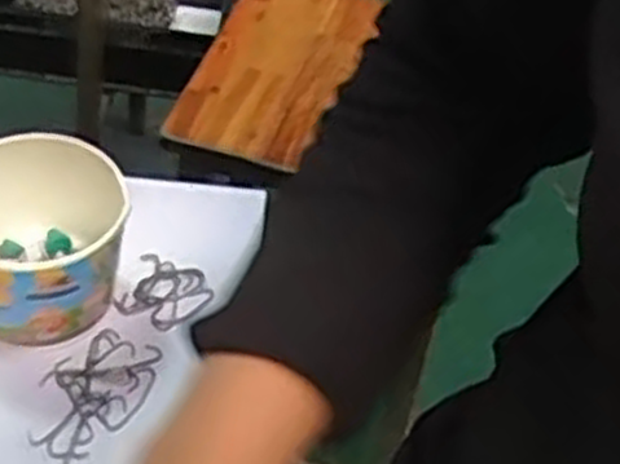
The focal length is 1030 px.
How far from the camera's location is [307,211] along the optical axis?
14.56 inches

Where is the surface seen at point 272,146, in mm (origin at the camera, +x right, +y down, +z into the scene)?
(-35, -79, 943)

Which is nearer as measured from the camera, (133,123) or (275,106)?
(275,106)

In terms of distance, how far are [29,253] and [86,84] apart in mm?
839

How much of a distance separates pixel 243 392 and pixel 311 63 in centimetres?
76.8

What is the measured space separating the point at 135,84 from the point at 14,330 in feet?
3.14

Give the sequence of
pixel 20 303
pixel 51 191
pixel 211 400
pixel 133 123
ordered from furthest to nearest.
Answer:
pixel 133 123 → pixel 51 191 → pixel 20 303 → pixel 211 400

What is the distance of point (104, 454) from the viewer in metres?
0.49

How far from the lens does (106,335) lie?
0.54m

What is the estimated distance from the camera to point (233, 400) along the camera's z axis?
0.33 metres

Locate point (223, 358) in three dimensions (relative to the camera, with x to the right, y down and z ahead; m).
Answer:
(-0.029, 0.042, 0.342)

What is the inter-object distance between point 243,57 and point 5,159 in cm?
54.1

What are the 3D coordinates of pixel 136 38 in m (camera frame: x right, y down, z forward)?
(-0.238, -0.267, 1.389)

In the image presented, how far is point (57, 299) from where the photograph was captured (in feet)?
1.62

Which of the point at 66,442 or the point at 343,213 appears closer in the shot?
the point at 343,213

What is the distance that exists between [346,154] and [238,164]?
55.1 centimetres

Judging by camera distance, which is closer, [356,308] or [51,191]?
[356,308]

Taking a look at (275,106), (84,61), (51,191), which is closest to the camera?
(51,191)

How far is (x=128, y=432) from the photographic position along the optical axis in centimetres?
49.6

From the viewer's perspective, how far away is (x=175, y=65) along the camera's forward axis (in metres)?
1.46

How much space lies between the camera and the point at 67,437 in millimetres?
492

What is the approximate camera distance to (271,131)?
956 mm

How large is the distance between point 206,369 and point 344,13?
0.85 metres
